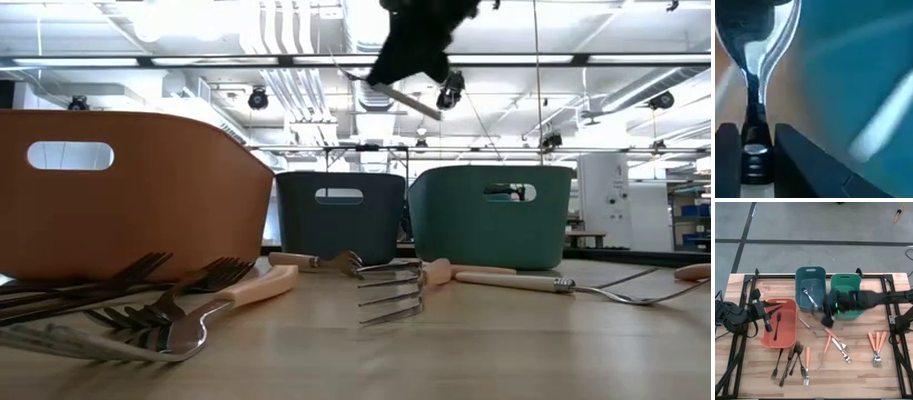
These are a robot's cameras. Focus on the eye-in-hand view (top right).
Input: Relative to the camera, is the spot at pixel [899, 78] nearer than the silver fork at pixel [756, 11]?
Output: No
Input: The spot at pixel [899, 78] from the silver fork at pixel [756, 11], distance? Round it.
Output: 28cm
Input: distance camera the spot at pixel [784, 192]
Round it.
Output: 9cm
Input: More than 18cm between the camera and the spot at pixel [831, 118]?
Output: Yes
